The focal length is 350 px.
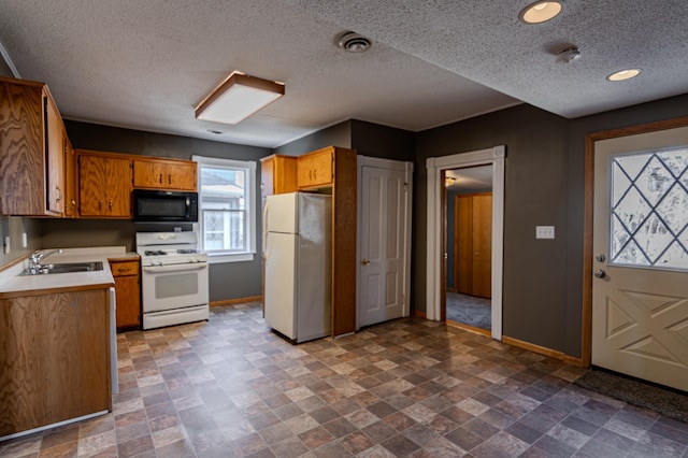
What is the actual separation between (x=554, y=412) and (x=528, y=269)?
153cm

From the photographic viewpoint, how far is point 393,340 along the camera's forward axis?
3.95 meters

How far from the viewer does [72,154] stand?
13.3 ft

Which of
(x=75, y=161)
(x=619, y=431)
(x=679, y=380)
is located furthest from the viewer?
(x=75, y=161)

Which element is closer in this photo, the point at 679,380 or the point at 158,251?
the point at 679,380

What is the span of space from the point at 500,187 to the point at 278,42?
8.96 feet

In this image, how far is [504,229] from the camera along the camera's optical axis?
3.85 metres

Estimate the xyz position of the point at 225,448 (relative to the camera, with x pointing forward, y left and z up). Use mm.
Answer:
(2090, 706, -1307)

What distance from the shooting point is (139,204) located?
14.8 feet

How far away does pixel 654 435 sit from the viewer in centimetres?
220

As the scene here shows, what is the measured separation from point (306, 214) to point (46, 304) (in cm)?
229

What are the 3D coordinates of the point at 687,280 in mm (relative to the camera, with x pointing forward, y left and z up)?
(2684, -2622, -390)

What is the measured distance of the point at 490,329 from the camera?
13.8 feet

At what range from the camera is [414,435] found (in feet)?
7.27

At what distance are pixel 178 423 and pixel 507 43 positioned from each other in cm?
310

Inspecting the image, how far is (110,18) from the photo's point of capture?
7.12 ft

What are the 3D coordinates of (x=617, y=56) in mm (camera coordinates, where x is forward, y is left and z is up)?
(2062, -1605, 1012)

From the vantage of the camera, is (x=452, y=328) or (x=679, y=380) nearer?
(x=679, y=380)

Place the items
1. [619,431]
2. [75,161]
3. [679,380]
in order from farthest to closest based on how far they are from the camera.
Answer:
[75,161]
[679,380]
[619,431]

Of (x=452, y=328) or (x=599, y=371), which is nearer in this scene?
(x=599, y=371)

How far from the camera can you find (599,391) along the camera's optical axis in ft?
9.06

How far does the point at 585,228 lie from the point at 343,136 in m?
2.75

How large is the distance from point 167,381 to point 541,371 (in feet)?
10.7
